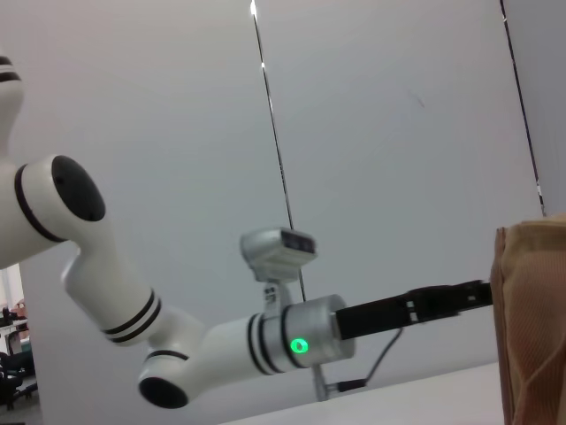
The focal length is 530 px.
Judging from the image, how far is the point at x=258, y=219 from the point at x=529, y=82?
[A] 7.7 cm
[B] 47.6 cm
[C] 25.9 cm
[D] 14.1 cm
B

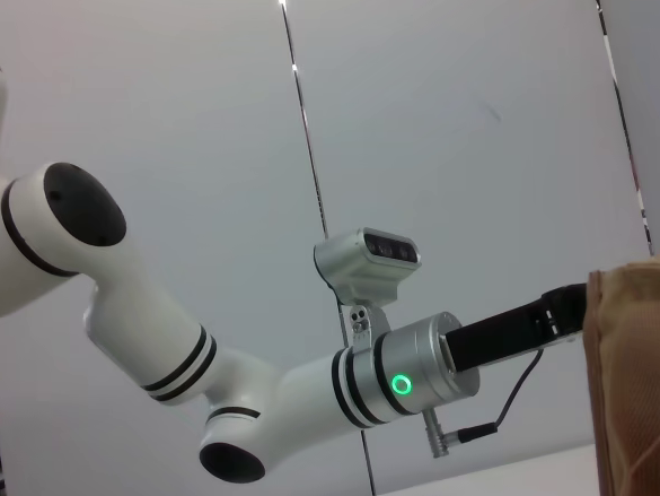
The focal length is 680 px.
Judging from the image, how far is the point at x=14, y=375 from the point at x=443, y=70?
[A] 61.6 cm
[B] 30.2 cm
A

